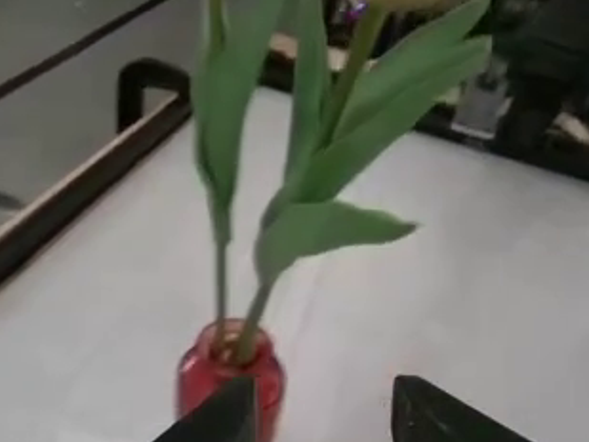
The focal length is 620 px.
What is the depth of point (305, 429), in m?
0.411
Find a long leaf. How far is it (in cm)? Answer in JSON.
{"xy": [342, 160], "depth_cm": 19.3}
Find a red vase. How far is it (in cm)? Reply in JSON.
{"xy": [206, 368], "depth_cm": 27.4}
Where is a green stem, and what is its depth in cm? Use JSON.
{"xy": [359, 61], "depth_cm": 17.5}
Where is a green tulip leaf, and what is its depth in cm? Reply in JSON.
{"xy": [315, 227], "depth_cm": 20.3}
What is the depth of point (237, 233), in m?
0.555
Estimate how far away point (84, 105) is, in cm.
238.1
